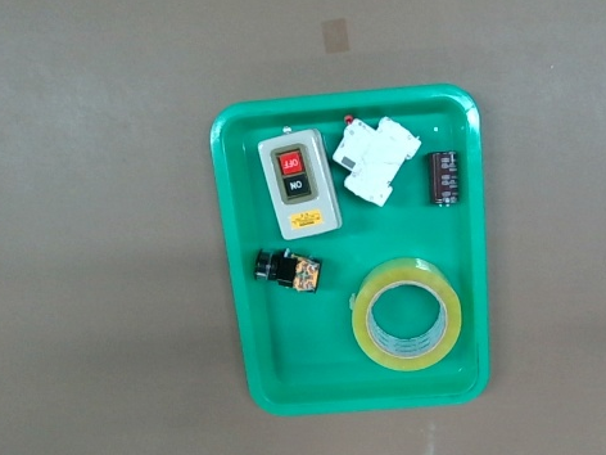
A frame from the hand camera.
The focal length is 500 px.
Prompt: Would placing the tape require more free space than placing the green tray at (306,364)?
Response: No.

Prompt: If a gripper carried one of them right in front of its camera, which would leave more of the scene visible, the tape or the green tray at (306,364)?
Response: The tape.

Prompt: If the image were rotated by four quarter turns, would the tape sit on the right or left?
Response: Right.

